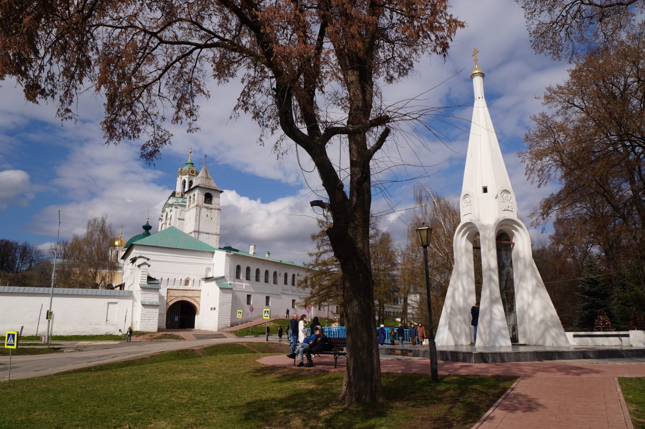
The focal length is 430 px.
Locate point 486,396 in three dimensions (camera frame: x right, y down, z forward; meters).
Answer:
(2.86, 3.16, 7.54)

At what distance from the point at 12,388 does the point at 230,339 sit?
69.5 ft

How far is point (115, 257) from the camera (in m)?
55.8

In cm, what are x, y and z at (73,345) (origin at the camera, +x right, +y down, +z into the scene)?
(-1695, 888, 2941)

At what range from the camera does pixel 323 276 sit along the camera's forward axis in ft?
106

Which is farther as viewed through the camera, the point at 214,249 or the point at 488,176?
the point at 214,249

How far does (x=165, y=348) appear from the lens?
23688mm

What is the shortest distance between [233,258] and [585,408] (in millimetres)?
47090

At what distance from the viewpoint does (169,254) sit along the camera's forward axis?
48.7 m

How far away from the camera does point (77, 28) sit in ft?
23.2

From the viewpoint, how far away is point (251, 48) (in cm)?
746

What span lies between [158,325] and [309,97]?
4246 centimetres

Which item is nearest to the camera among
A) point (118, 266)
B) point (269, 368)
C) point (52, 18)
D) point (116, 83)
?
point (52, 18)

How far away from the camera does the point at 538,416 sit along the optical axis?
6.19m

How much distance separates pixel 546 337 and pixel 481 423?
435 inches

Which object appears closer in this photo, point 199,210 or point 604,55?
point 604,55

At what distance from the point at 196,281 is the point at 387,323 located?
2603 centimetres

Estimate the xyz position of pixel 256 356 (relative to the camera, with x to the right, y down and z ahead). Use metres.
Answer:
(-2.44, 5.20, 15.90)

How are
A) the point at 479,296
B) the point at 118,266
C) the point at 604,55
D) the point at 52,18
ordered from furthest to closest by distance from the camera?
the point at 118,266, the point at 479,296, the point at 604,55, the point at 52,18

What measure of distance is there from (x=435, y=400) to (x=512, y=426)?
170cm

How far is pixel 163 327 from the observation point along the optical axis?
44.3 m

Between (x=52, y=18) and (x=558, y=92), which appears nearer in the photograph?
(x=52, y=18)

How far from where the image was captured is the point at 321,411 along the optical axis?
6.70 metres
